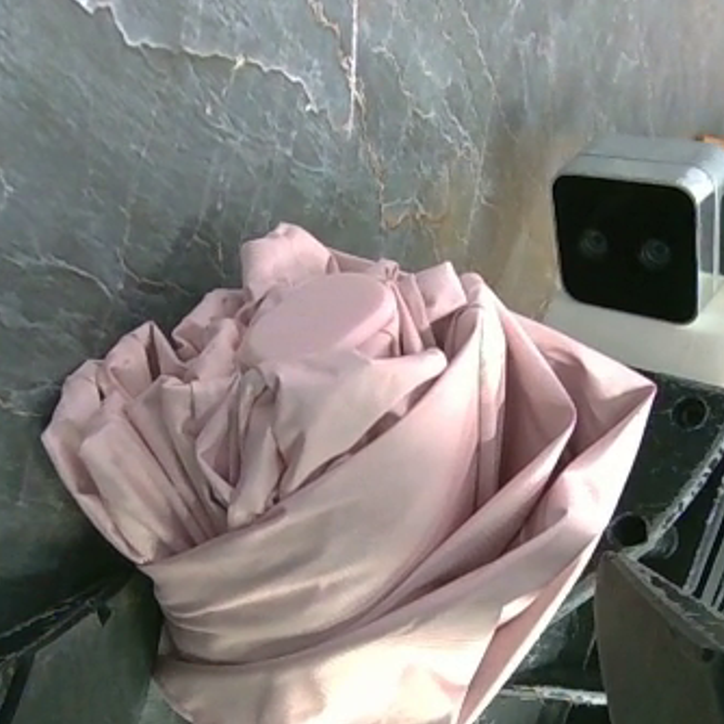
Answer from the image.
the pink fabric at (358, 477) broader than 150 mm
(yes/no)
no
What depth does the camera see the pink fabric at (358, 477) at? (in millimetres)
117
